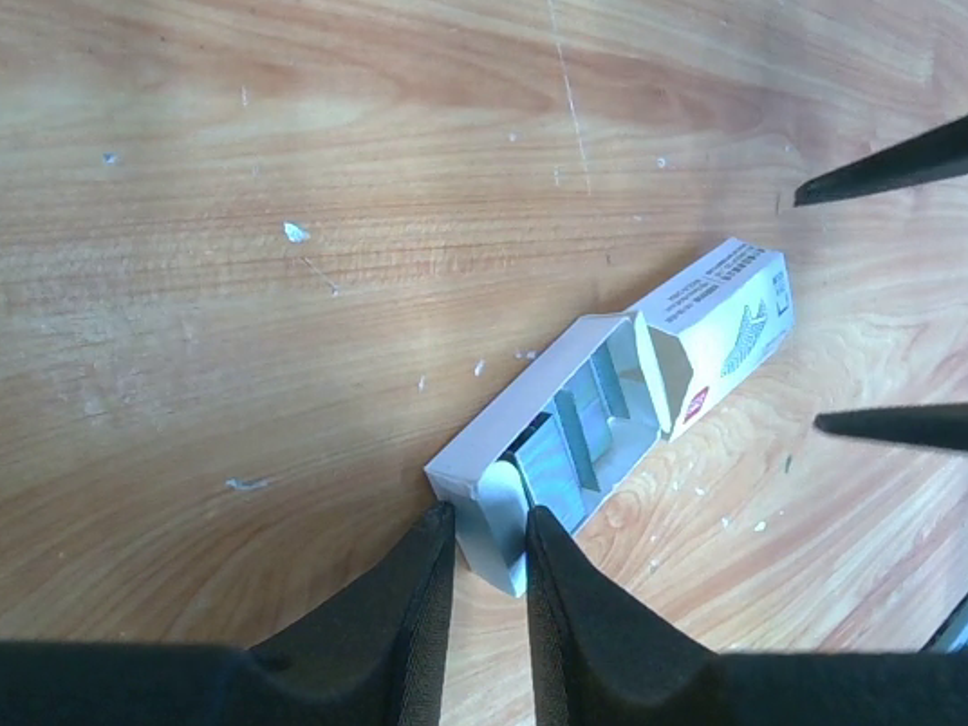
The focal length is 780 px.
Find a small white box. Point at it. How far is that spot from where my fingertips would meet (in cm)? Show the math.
Where the fingertips would meet: pixel (485, 516), depth: about 14.9 cm
Small white box: pixel (716, 313), depth: about 17.2 cm
Ahead = object depth - fingertip depth = 17.2 - 14.9 = 2.3 cm
Right of the fingertips: about 5.1 cm
Down from the fingertips: about -4.2 cm
Distance = sqrt(ahead^2 + right^2 + down^2) = sqrt(2.3^2 + 5.1^2 + (-4.2)^2) = 7.0 cm
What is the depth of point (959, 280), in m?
0.385
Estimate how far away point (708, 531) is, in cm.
23.4
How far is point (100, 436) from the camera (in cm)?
10.5
